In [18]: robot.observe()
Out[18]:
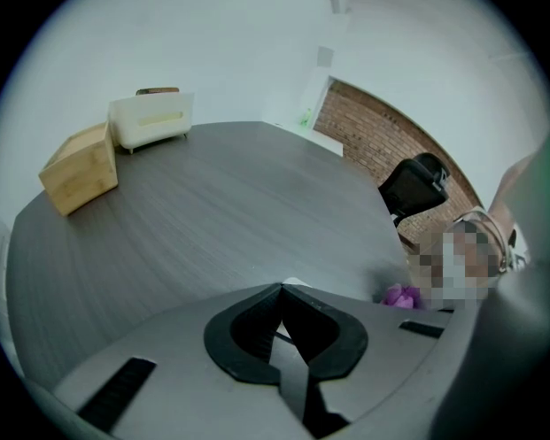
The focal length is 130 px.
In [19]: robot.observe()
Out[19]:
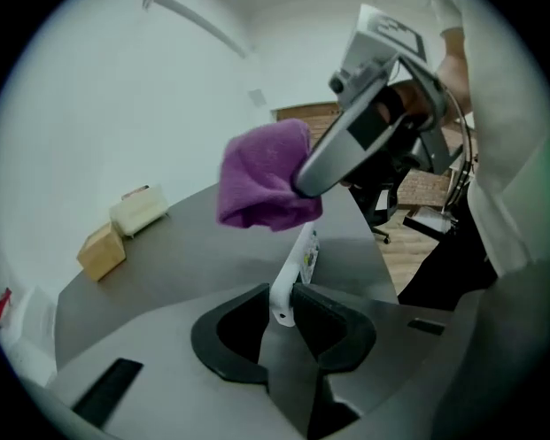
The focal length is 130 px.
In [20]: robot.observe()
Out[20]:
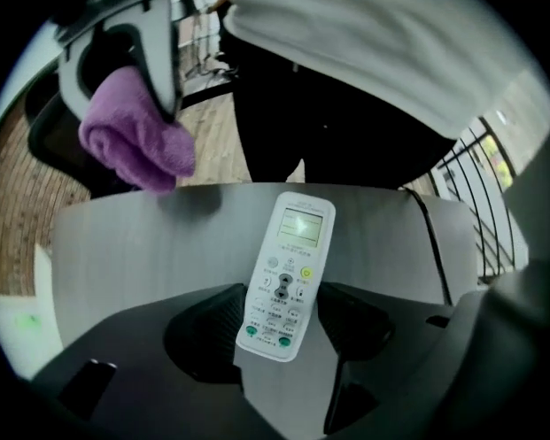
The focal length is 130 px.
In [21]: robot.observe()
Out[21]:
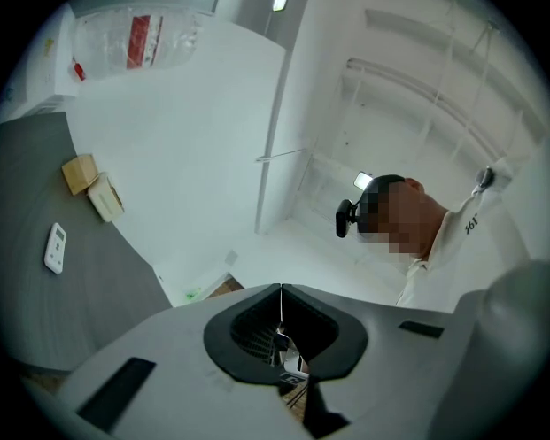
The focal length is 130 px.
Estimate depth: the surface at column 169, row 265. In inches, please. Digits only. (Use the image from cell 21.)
40.5
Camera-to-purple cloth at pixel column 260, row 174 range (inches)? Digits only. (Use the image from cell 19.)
3.9
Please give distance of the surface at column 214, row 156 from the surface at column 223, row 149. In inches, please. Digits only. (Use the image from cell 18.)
2.2
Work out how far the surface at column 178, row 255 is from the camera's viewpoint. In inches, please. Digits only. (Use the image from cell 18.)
4.8
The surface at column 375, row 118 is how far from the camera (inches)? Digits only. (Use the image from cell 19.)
2.7
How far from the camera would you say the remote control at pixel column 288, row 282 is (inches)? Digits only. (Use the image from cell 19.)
3.3
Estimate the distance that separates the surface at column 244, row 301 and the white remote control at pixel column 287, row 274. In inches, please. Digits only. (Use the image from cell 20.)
2.0
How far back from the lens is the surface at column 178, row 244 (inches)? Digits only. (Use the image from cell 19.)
10.7
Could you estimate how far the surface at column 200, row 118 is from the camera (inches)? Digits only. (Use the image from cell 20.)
44.2
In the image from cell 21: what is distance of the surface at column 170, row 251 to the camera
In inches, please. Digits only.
38.7
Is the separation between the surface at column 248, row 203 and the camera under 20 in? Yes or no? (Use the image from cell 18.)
Yes.
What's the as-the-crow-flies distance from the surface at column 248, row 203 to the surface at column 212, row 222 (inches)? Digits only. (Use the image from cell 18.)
2.5
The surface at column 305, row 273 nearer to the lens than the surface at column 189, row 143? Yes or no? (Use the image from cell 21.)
No.
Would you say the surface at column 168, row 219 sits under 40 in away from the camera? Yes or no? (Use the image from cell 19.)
Yes.
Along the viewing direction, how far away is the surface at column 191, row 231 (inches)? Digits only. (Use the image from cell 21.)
42.7
